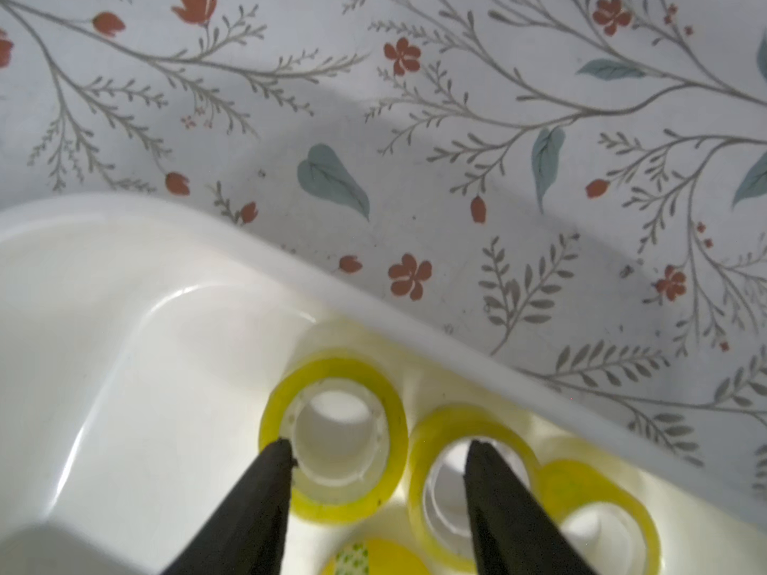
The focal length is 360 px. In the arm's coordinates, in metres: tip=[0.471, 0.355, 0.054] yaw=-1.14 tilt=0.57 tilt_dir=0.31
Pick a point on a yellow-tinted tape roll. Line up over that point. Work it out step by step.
Yellow-tinted tape roll: at (340, 370)
Where the gripper would land: (380, 430)
Error right in the image ≈ -0.014 m
Error up in the image ≈ 0.017 m
Image right, in the arm's axes = (cos(yaw), sin(yaw)) = (cos(-1.14), sin(-1.14)) = (0.418, -0.909)
Image up, in the arm's axes = (-sin(yaw), cos(yaw)) = (0.909, 0.418)
Move = error right · image right + error up · image up = -0.014 · (0.418, -0.909) + 0.017 · (0.909, 0.418) = (0.010, 0.020) m
Target = tip + move = (0.471, 0.355) + (0.010, 0.020) = (0.481, 0.375) m
Length of the move = √(0.010² + 0.020²) = 0.022 m
Lined up before the move (within 0.02 m)? 0.022 ≥ 0.02, so no
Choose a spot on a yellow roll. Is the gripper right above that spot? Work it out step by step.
Yellow roll: at (343, 484)
Where the gripper would land: (380, 430)
Error right in the image ≈ -0.012 m
Error up in the image ≈ -0.017 m
Image right, in the arm's axes = (cos(yaw), sin(yaw)) = (cos(-1.14), sin(-1.14)) = (0.418, -0.909)
Image up, in the arm's axes = (-sin(yaw), cos(yaw)) = (0.909, 0.418)
Move = error right · image right + error up · image up = -0.012 · (0.418, -0.909) + (-0.017) · (0.909, 0.418) = (-0.020, 0.004) m
Target = tip + move = (0.471, 0.355) + (-0.020, 0.004) = (0.451, 0.359) m
Length of the move = √((-0.020)² + 0.004²) = 0.02040 m
Lined up (within 0.02 m)? 0.02040 ≥ 0.02, so no
